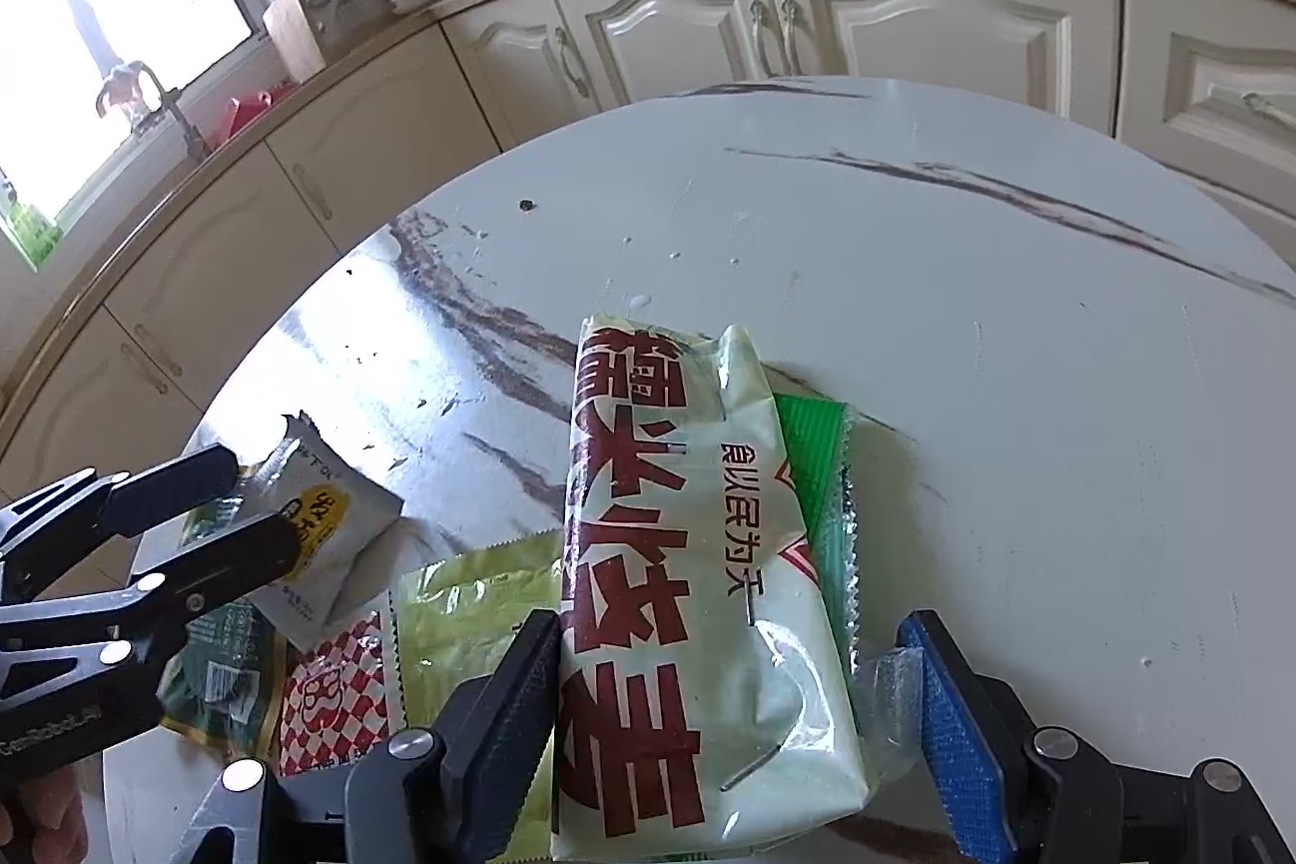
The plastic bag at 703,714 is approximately 4.8 centimeters in width.
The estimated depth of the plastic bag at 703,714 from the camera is 9.7 centimeters.
